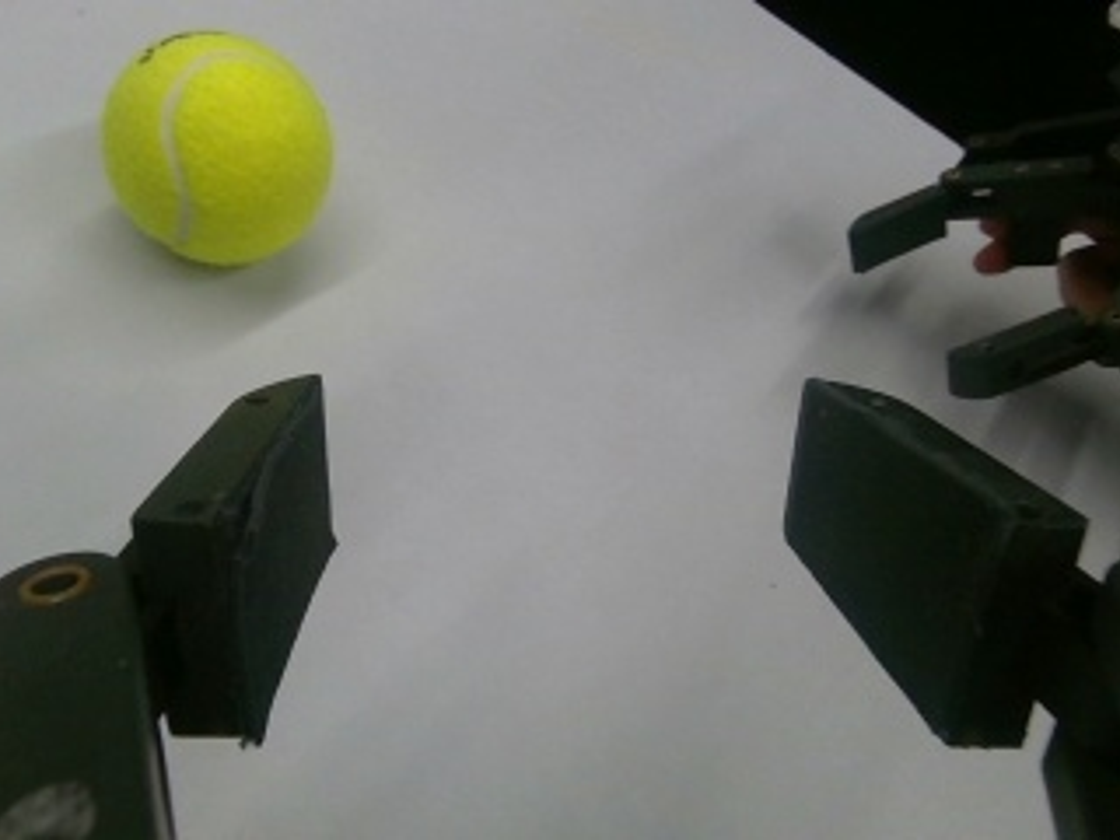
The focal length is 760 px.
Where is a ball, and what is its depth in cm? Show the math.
Pixel: (218, 145)
Edges: (103, 148), (334, 148)
Size in pixels = 334 − 103 = 231 px
Actual size ≈ 6.4 cm
Distance = focal length × actual size ÷ size in pixels = 760 × 6.4 ÷ 231 = 21.1 cm
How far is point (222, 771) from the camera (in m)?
0.175
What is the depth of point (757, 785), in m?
0.211
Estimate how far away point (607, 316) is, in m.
0.293
